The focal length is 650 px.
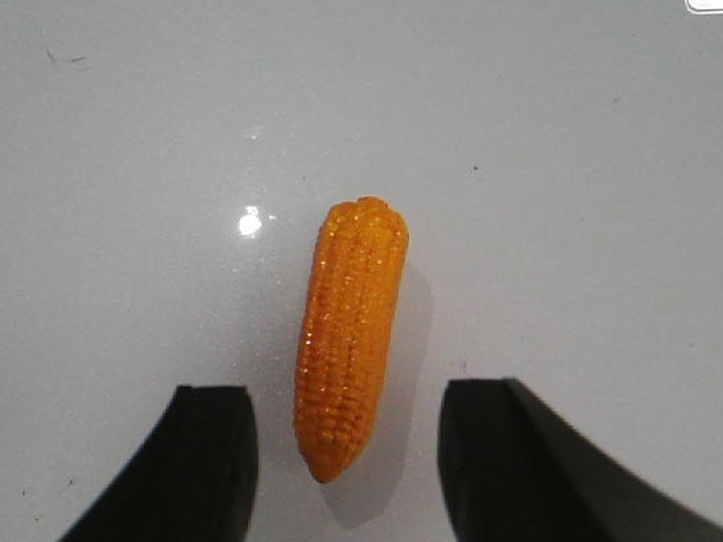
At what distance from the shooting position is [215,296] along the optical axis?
353 mm

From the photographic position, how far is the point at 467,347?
0.332 m

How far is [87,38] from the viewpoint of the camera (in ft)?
1.455

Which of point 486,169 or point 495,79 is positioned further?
point 495,79

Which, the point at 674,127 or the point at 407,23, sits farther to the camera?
the point at 407,23

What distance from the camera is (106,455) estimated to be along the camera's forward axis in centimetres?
31.8

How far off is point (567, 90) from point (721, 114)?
8.4cm

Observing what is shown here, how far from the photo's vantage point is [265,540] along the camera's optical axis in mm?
300

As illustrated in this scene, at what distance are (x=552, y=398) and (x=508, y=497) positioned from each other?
0.794ft

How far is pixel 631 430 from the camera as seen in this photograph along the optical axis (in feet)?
1.017

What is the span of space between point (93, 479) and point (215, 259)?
0.127 metres

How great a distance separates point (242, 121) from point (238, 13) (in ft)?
0.309

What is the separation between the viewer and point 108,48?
43.9cm

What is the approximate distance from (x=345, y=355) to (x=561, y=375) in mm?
112

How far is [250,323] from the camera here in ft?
1.131

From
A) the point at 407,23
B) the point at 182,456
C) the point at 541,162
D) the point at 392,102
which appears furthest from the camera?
the point at 407,23

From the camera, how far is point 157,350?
1.119 feet

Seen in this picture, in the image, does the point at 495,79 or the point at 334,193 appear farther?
the point at 495,79

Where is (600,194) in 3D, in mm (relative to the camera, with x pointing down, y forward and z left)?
(-42, 363, -131)

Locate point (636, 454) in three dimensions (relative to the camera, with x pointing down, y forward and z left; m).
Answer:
(0.083, 0.305, -0.125)

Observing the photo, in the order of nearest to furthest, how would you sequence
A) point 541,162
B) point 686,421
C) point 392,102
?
point 686,421 → point 541,162 → point 392,102

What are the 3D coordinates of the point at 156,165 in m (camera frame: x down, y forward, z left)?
(-0.065, 0.393, 0.126)

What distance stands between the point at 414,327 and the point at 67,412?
182mm
